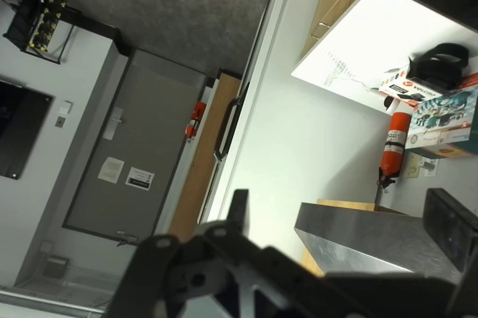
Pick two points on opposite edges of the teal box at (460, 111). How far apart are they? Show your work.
Real span ≈ 27.0 cm
Edges: (453, 156), (467, 77)
Apparent span = √((467 − 453)² + (156 − 77)²) = 80 px
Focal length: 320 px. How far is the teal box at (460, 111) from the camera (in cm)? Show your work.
Distance from the camera = focal length × real span / apparent span = 320 × 27.0 / 80 = 108.0 cm
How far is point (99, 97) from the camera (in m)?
4.084
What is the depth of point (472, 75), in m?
1.063
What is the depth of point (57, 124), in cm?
373.6
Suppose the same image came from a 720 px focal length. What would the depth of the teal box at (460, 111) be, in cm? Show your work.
Distance from the camera = focal length × real span / apparent span = 720 × 27.0 / 80 = 243.0 cm
